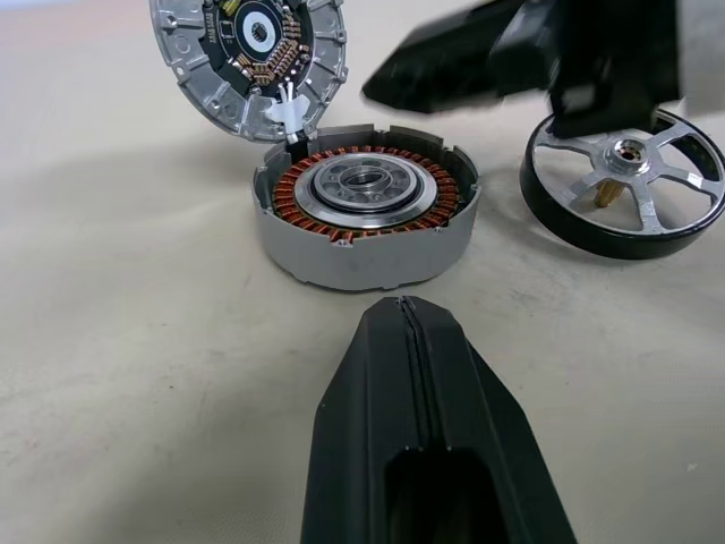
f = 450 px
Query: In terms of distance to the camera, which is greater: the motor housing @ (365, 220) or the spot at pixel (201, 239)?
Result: spot at pixel (201, 239)
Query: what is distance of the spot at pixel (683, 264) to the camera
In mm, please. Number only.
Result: 180
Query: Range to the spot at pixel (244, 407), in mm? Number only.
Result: 134
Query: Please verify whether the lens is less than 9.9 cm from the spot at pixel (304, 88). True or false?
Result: False.
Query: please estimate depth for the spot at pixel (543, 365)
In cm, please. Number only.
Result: 14.5
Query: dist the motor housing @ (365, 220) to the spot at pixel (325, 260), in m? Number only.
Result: 0.022
